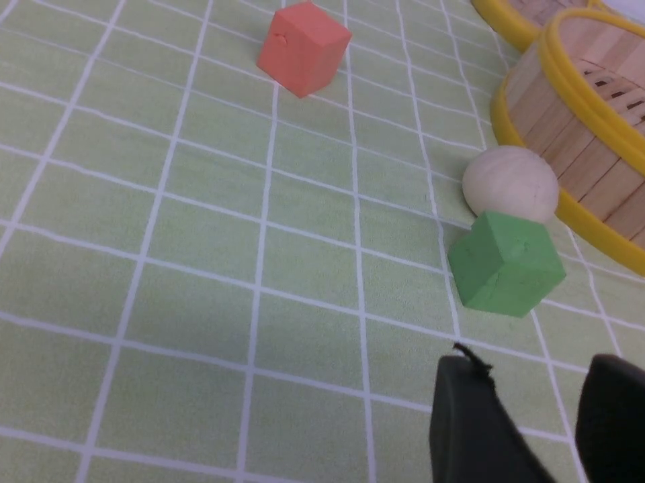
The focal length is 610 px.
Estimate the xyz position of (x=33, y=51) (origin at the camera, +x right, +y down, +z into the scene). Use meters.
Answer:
(-0.139, -0.092, 0.290)

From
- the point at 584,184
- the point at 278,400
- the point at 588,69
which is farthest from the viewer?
the point at 588,69

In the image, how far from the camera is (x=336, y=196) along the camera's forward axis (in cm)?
30.8

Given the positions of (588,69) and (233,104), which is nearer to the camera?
(233,104)

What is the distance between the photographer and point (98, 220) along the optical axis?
9.37 inches

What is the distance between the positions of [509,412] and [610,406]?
15.9cm

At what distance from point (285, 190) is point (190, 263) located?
7.3 centimetres

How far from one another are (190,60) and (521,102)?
21.4cm

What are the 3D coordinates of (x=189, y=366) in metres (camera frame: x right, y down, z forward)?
(-0.047, 0.044, 0.212)

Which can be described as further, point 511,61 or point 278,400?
point 511,61

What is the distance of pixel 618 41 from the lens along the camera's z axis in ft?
1.615

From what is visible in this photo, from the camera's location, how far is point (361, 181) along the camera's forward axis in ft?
1.066

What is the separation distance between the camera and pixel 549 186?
32.6cm

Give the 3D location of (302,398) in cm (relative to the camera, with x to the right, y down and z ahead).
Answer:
(-0.8, 5.8, 22.2)

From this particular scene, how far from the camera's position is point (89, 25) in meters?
0.321

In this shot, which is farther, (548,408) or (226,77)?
(226,77)

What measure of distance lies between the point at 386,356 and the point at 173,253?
3.82 inches

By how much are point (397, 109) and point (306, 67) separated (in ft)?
0.247

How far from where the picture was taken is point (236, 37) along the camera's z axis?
37.3 centimetres

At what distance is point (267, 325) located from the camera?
0.778ft

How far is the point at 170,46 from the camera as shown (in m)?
0.339

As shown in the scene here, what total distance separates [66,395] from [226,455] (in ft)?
0.178

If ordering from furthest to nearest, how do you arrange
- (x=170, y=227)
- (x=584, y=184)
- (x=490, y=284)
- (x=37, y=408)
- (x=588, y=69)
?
1. (x=588, y=69)
2. (x=584, y=184)
3. (x=490, y=284)
4. (x=170, y=227)
5. (x=37, y=408)
